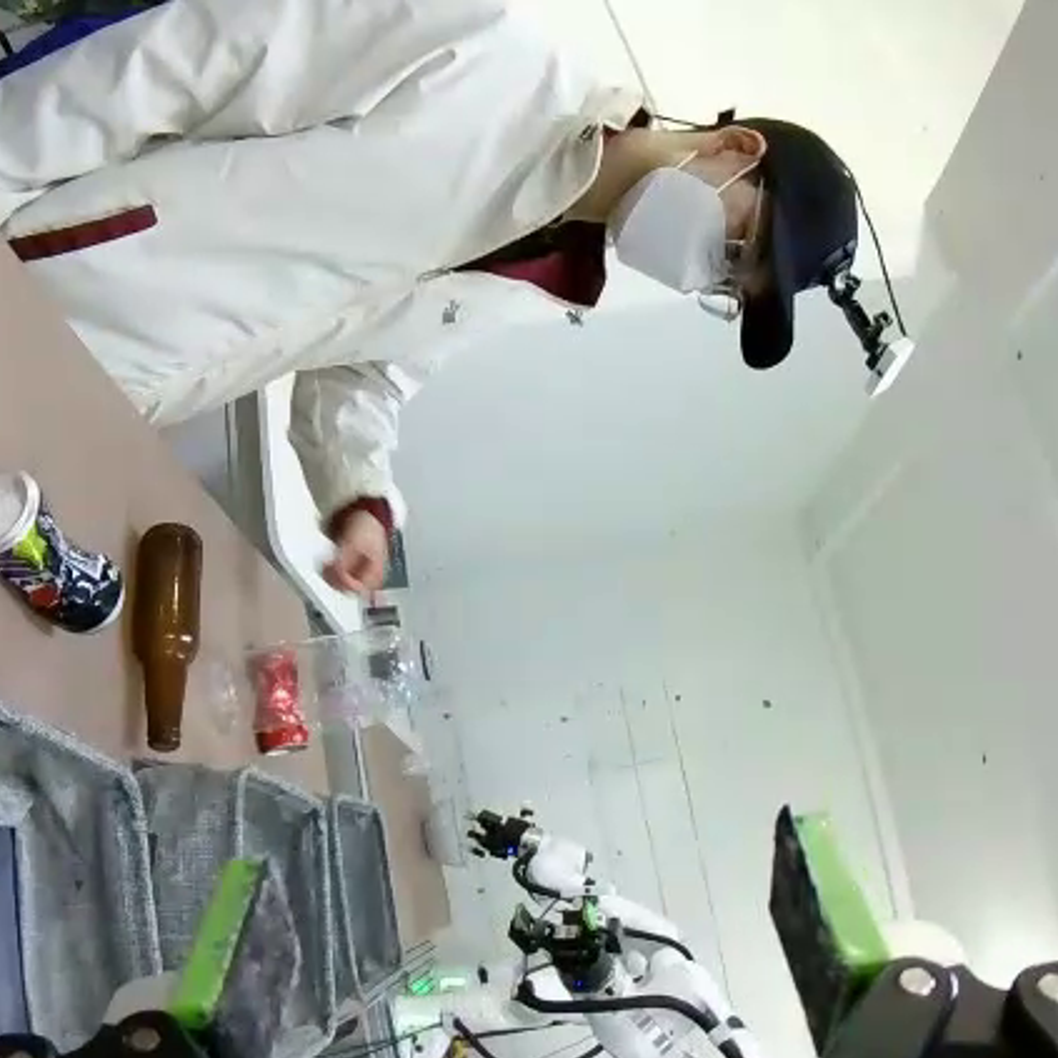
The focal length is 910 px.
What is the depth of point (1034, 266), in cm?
206.5
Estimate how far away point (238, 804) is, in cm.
54.9
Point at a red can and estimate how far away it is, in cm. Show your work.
Position in the image: (278, 699)
Edge pixels: (267, 650), (285, 754)
Apparent span = sqrt((285 - 267)^2 + (754 - 650)^2) = 106 px
Actual span: about 12.1 cm
Depth = focal length * actual span / apparent span = 910 * 12.1 / 106 = 103.9 cm
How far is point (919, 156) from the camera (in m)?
2.195
